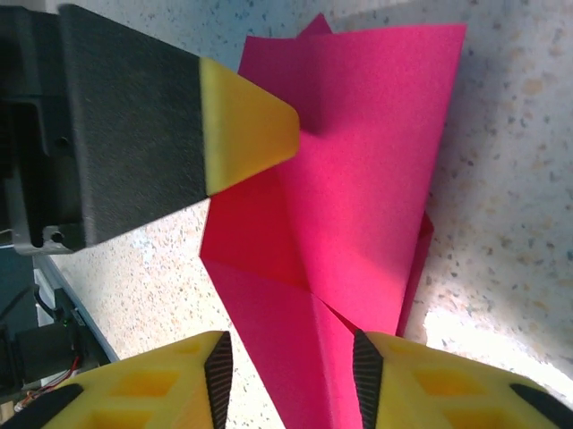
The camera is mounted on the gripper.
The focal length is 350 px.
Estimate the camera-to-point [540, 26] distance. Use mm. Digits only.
89
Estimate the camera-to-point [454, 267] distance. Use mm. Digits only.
111
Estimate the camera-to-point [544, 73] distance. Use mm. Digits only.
89
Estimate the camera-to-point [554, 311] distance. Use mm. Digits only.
93
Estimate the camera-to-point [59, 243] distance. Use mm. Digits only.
100
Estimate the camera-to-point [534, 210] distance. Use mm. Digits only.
94
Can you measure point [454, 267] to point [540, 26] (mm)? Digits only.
70
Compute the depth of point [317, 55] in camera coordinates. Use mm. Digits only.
128
